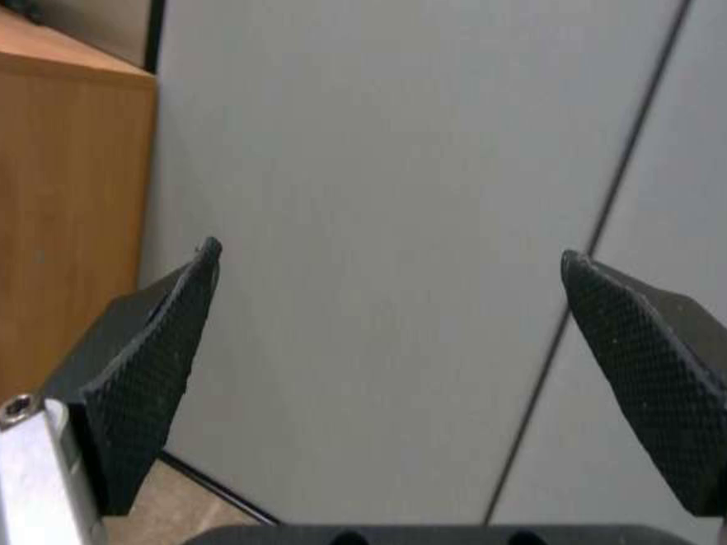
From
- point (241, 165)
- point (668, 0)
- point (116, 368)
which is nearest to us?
point (116, 368)

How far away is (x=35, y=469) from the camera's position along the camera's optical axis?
61 mm

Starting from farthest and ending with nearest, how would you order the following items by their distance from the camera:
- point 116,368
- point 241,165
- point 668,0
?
point 241,165
point 668,0
point 116,368

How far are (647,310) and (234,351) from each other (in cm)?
52.1

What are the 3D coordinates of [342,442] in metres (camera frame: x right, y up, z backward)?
(-0.029, -0.171, -0.539)

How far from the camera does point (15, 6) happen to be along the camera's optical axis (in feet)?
1.67

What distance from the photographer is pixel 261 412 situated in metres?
0.56

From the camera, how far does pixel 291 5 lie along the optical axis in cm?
45.4

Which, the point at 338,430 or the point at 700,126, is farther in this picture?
the point at 338,430

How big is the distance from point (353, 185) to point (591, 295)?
385 millimetres

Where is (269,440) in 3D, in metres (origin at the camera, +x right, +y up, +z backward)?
(-0.131, -0.176, -0.560)

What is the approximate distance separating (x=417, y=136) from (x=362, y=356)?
0.698ft

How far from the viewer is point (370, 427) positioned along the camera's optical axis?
0.53 metres

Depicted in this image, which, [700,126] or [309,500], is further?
[309,500]

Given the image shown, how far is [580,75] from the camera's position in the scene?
0.41m

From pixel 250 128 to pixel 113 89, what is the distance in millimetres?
165

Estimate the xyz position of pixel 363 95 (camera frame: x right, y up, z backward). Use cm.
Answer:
(0.0, 15.1, -45.7)

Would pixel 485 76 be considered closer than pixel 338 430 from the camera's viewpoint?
Yes

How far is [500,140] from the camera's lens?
0.44 metres

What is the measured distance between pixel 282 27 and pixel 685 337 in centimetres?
46.7

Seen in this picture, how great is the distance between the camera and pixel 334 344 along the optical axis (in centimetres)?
51.7

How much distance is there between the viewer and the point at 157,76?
1.644ft

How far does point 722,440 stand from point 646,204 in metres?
0.43
